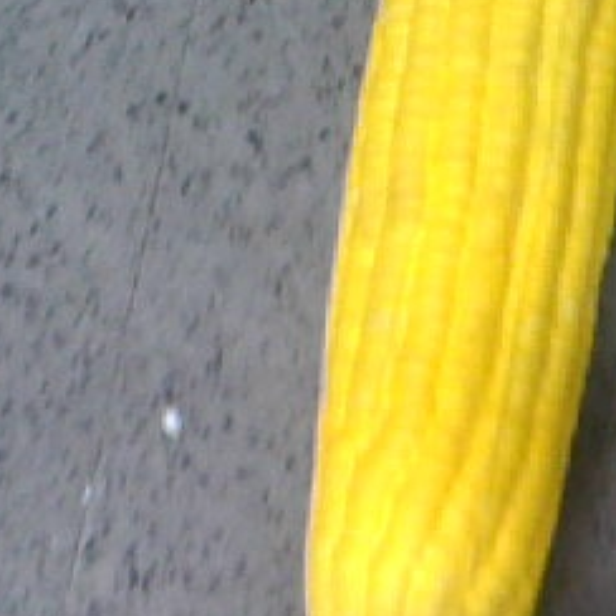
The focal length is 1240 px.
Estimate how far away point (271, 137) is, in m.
0.267
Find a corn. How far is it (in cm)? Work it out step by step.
Position in the image: (480, 203)
Edges: (326, 348), (580, 387)
Span in pixels = sqrt((580 - 326)**2 + (387 - 348)**2) = 257 px
Physical span ~ 4.6 cm
Depth = focal length * physical span / span in pixels = 1240 * 4.6 / 257 = 22.2 cm
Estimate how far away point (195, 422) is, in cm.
25.3
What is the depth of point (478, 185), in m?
0.215
